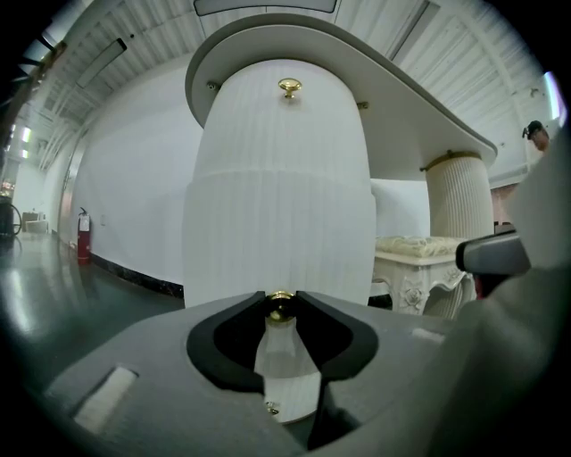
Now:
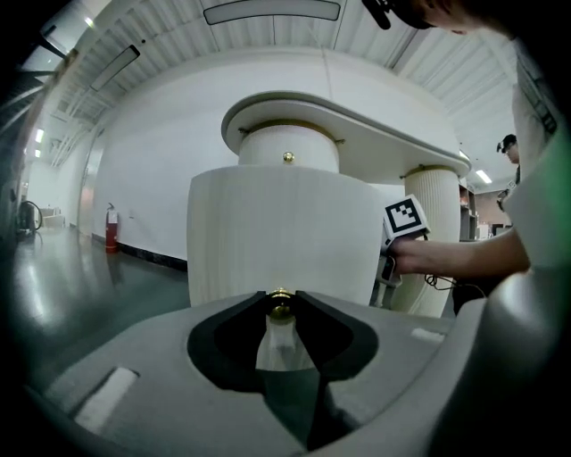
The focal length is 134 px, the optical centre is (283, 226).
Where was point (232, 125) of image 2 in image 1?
[200, 75]
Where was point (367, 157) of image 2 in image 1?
[391, 137]
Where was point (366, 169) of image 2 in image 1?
[384, 157]
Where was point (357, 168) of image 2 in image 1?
[373, 155]
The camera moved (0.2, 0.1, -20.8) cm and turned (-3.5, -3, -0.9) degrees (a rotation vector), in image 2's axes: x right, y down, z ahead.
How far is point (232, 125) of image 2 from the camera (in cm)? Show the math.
In image 1: (200, 75)
Lens distortion: too large to triangulate
Estimated depth ≈ 36.2 cm
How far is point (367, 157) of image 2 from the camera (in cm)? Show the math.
In image 1: (391, 137)
Lens distortion: too large to triangulate
Estimated depth ≈ 47.7 cm
